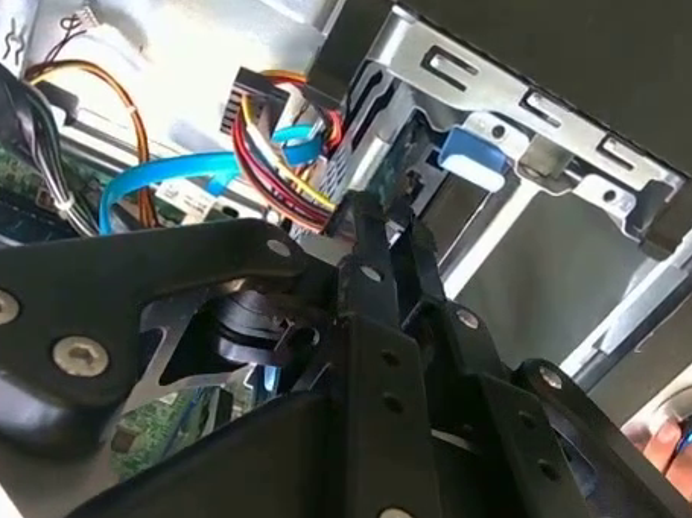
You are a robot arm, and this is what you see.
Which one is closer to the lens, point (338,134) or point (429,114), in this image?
point (429,114)
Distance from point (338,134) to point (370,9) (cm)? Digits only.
9
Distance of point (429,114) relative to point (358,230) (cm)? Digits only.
4
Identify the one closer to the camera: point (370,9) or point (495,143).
point (370,9)
